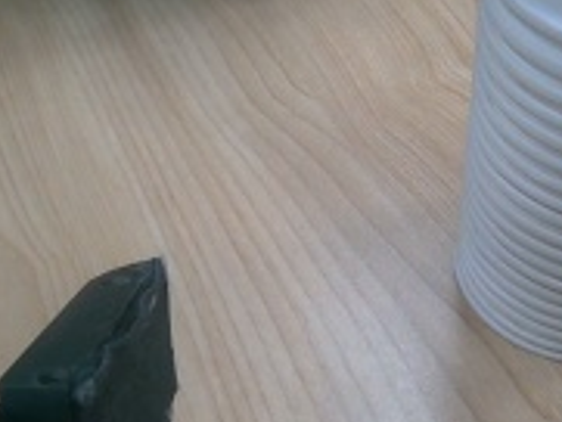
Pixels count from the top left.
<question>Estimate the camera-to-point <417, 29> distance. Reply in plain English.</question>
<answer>The range from the camera to point <417, 29> is 296 mm.</answer>
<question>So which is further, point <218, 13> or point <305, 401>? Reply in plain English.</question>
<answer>Of point <218, 13> and point <305, 401>, the one with the larger depth is point <218, 13>.</answer>
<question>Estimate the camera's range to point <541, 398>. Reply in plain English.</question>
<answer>The z-distance from the camera to point <541, 398> is 176 mm.</answer>
